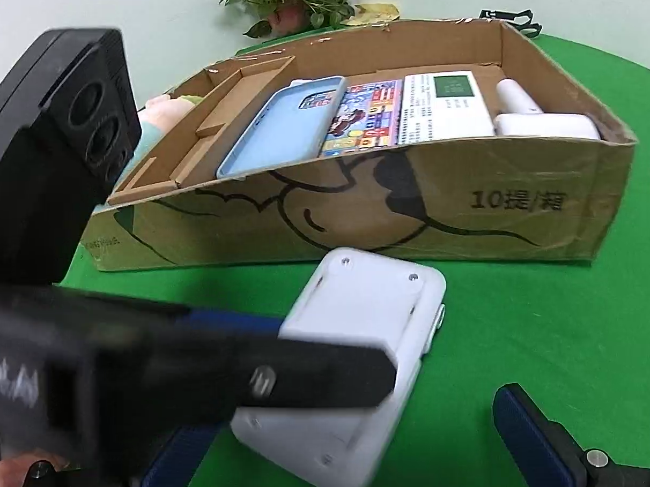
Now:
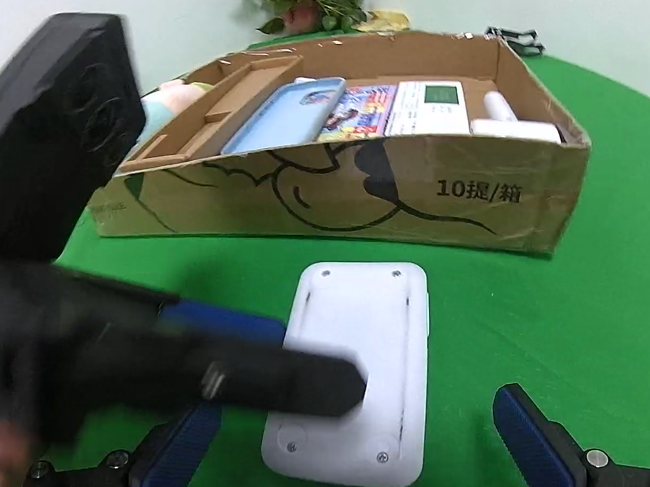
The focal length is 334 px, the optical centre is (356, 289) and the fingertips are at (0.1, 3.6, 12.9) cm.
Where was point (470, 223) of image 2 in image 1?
[507, 235]
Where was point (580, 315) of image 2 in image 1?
[624, 326]
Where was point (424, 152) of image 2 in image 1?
[455, 161]
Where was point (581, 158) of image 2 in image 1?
[626, 157]
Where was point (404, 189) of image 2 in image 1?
[432, 204]
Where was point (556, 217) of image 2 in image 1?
[599, 223]
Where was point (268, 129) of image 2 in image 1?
[267, 140]
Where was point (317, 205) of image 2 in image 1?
[332, 228]
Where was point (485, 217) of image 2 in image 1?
[523, 227]
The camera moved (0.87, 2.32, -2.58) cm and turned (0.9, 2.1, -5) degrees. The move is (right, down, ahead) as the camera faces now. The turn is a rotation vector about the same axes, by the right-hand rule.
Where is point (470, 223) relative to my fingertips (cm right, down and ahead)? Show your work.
Same point in image 1: (507, 235)
Lens distortion: noticeable, but triangulation still works here
With the camera's turn undone = (507, 235) rotated by (-0.9, -2.1, 5) degrees = (496, 254)
Shift in y = 254 - 223 = 31 px
Pixels from centre = 254 - 289 = -35 px
Depth = (focal length * move down - pixels from centre * move ahead) / shift = (334 * 2.32 - (-35) * (-2.58)) / 31 = (774.88 - 90.3) / 31 = 684.58 / 31 = 22.1 cm
Right of the camera ≈ 8.0 cm
Down from the camera ≈ -4.6 cm
From the fingertips = (right, down, depth) - fingertips = (8.0, -4.6, 22.1) - (0.1, 3.6, 12.9) = (7.9, -8.2, 9.2) cm
If I closed now, would that point be between the fingertips? no
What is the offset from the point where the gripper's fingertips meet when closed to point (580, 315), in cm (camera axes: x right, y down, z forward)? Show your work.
Same point in image 1: (624, 326)
Lens distortion: too large to triangulate
Depth ≈ 19.8 cm
Right of the camera ≈ 16.0 cm
Down from the camera ≈ 1.9 cm
From the fingertips = (right, down, depth) - fingertips = (16.0, 1.9, 19.8) - (0.1, 3.6, 12.9) = (15.9, -1.7, 6.9) cm
If I closed now, would that point be between the fingertips? no
